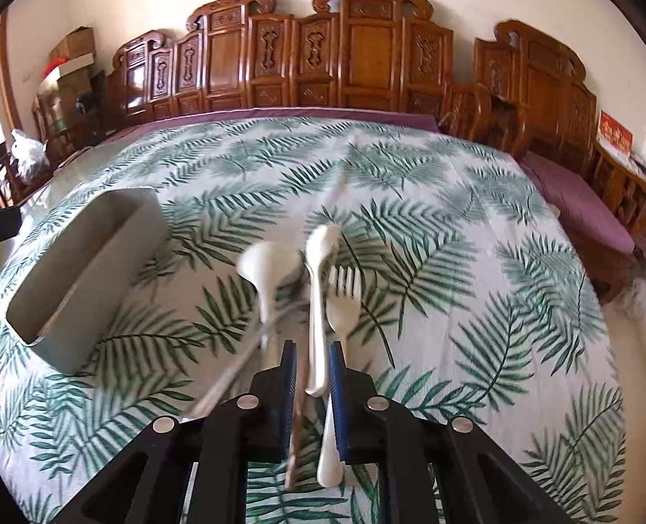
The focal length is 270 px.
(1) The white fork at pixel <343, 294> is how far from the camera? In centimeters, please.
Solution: 20.0 cm
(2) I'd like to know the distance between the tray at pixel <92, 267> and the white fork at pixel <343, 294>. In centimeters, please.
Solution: 20.8 cm
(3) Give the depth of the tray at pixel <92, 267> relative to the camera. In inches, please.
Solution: 6.6 in
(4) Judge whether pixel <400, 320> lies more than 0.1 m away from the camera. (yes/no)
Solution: yes
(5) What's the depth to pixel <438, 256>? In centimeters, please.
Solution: 24.7 cm
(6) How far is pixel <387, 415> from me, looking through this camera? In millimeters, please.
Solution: 70 mm
